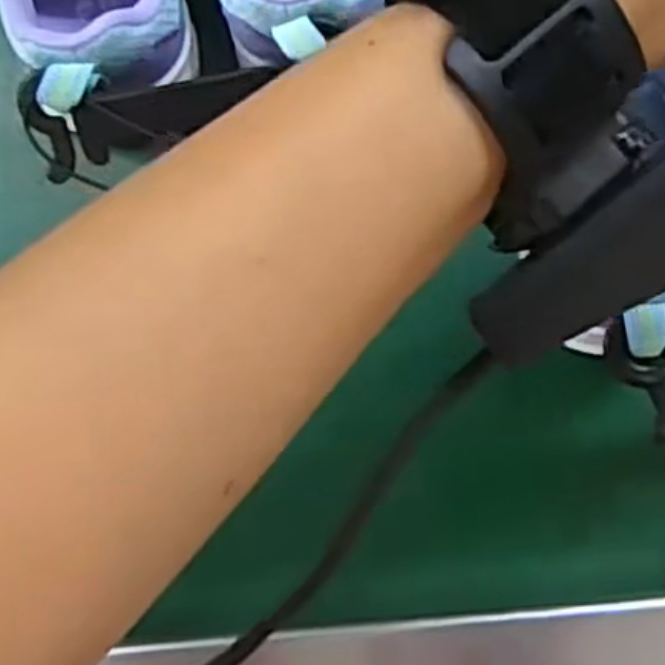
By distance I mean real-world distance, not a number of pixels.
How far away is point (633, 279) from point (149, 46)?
0.177 m

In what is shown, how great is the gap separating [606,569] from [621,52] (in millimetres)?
190

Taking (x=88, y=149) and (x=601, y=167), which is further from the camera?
(x=88, y=149)

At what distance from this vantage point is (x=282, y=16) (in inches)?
11.98

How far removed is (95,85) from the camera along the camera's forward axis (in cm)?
31.9

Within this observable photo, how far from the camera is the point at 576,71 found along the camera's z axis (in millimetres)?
196

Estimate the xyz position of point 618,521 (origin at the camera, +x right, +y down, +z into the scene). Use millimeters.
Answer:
(91, 60, 329)

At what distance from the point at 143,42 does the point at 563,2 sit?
0.548 feet

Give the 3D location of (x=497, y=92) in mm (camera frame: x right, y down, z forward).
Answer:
(32, -46, 192)

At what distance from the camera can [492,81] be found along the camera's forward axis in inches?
7.51

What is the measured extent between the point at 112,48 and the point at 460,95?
0.522ft

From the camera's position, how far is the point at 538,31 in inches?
7.52

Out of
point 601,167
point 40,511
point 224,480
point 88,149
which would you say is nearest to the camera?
point 40,511

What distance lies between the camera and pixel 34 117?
1.040ft

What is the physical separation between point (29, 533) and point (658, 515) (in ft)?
0.721

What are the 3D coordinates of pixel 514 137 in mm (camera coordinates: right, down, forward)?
(36, -38, 197)

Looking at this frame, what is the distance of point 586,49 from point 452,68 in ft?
0.090

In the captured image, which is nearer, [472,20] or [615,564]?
[472,20]

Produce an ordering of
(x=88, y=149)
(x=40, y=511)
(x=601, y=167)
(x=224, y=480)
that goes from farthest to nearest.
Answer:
(x=88, y=149) > (x=601, y=167) > (x=224, y=480) > (x=40, y=511)

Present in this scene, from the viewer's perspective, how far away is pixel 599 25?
0.193 metres

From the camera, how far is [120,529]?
0.175 metres

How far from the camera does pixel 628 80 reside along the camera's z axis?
201 mm

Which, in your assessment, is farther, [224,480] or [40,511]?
[224,480]
